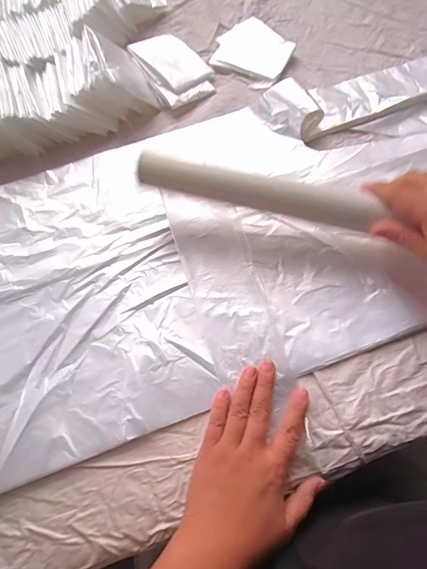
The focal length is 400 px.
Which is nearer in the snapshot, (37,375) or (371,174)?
(37,375)

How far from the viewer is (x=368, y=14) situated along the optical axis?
536 mm

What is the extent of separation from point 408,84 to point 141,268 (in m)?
0.382

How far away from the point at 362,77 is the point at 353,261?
248mm

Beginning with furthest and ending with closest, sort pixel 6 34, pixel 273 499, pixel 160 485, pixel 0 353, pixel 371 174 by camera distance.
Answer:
1. pixel 6 34
2. pixel 371 174
3. pixel 0 353
4. pixel 160 485
5. pixel 273 499

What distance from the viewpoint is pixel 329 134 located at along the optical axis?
1.494ft

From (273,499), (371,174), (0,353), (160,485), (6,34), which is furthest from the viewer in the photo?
(6,34)

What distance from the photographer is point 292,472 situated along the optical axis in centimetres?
33.4

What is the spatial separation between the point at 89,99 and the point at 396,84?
359 millimetres

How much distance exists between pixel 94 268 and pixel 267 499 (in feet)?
0.852

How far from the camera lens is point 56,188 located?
1.453 feet

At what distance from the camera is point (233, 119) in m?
0.470

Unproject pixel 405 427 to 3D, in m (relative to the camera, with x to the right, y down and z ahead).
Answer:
(0.162, 0.121, 0.338)

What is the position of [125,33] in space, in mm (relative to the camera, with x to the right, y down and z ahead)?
(-119, -338, 537)

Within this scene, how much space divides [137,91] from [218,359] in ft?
1.065

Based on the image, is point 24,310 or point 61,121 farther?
point 61,121

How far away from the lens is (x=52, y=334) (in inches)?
14.83

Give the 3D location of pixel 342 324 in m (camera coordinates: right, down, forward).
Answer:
(0.119, 0.036, 0.367)

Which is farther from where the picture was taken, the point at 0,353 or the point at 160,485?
the point at 0,353

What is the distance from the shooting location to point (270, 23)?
0.543 m

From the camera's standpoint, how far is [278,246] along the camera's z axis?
403mm

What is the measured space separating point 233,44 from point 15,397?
48.8cm

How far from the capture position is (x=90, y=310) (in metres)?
0.386
